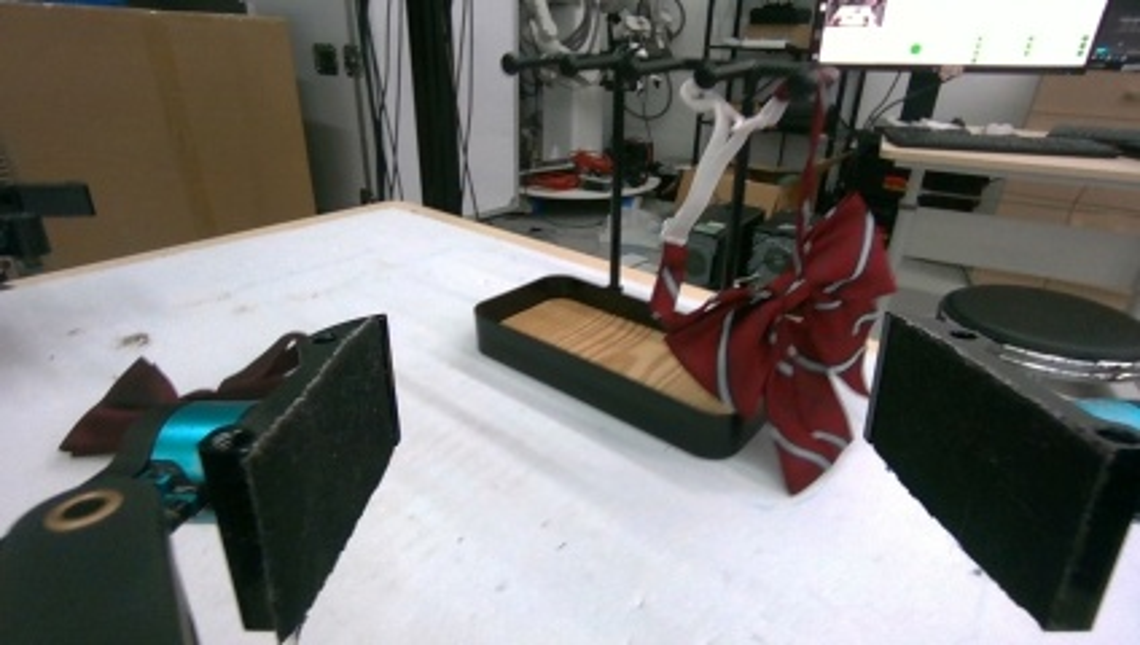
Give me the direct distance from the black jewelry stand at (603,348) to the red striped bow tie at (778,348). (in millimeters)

134 millimetres

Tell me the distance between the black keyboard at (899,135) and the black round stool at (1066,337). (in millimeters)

583 millimetres

